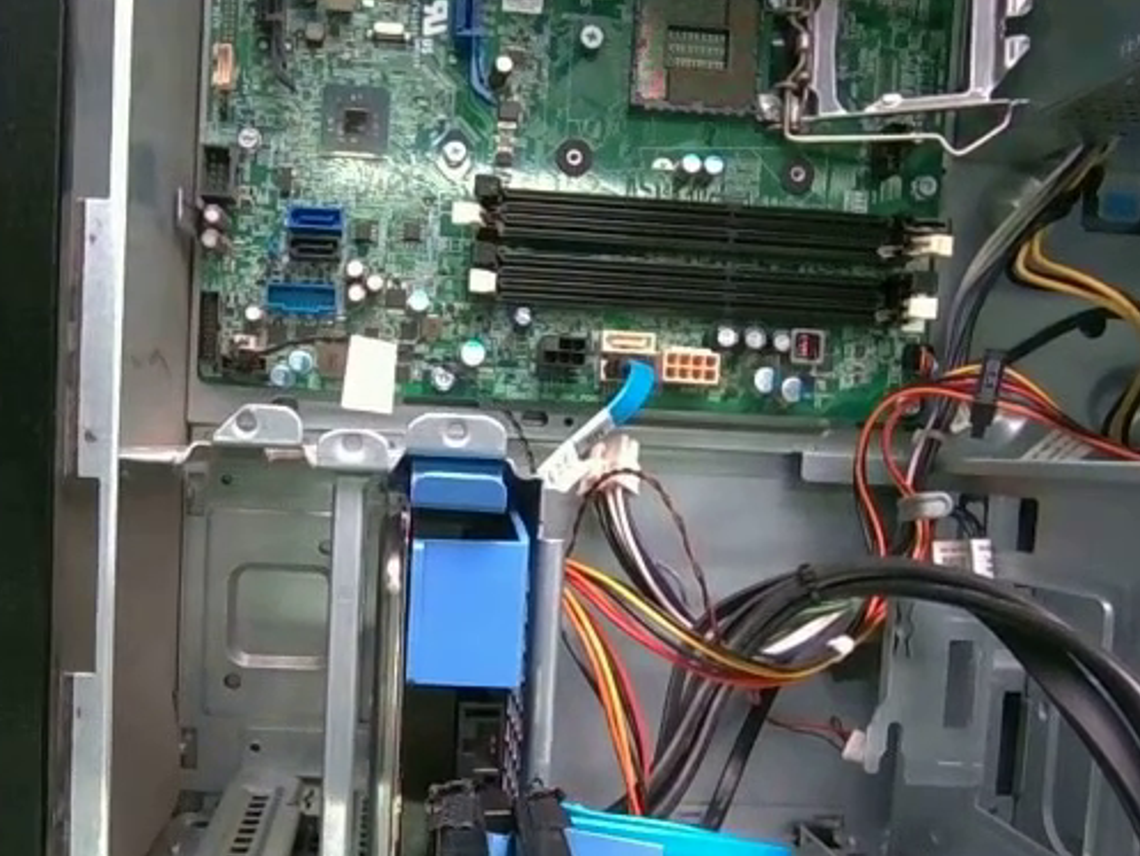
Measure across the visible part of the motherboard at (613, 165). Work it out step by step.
Real span ≈ 24.2 cm
Edges: (201, 150), (941, 178)
Apparent span = √((941 − 201)² + (178 − 150)²) = 741 px
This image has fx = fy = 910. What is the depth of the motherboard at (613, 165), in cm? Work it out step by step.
Distance = focal length × real span / apparent span = 910 × 24.2 / 741 = 29.7 cm
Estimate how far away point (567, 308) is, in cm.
29.5
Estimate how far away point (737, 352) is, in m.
0.30
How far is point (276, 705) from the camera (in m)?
0.31
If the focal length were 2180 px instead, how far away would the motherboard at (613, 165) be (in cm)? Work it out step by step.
Distance = focal length × real span / apparent span = 2180 × 24.2 / 741 = 71.2 cm
